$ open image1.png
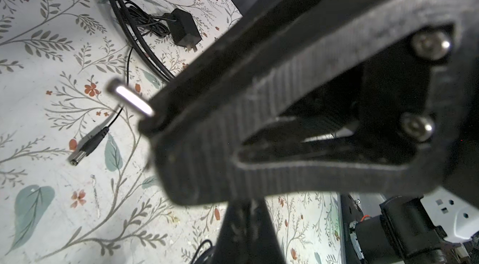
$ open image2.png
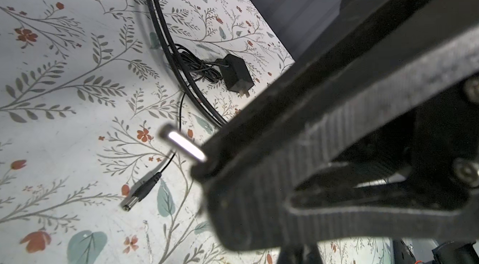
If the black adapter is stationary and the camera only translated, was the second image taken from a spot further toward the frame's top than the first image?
yes
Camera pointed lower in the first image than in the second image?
yes
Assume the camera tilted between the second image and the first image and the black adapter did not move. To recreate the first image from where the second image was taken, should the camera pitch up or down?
down
